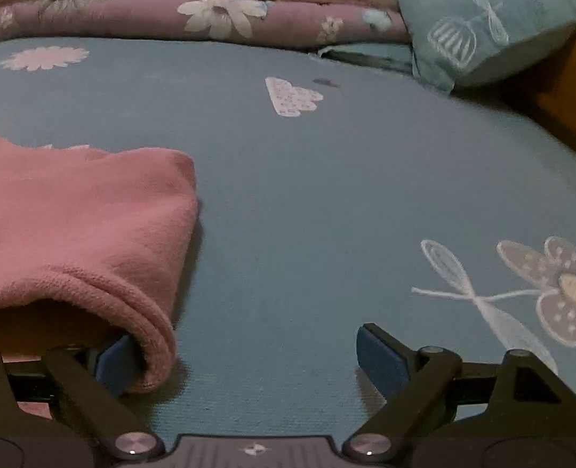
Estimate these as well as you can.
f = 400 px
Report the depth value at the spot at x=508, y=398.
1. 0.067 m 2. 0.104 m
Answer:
1
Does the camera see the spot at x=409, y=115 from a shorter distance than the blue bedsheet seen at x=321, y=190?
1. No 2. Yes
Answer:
1
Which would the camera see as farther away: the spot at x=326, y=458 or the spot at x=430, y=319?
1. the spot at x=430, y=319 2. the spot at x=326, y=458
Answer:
1
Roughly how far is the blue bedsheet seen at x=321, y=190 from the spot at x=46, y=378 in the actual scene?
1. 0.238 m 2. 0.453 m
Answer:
1
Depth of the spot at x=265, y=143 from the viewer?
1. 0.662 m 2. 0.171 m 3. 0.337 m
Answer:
3
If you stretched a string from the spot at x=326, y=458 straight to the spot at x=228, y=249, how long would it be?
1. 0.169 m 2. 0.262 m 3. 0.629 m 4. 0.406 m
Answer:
1
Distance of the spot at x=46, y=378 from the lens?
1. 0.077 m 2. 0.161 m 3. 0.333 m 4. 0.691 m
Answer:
1
